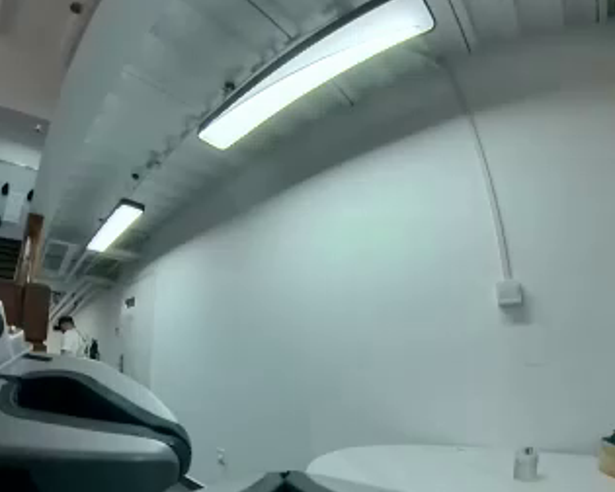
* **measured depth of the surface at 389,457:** 0.9 m
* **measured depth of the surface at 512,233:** 1.1 m
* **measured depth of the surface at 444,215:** 1.3 m
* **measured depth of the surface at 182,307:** 2.5 m
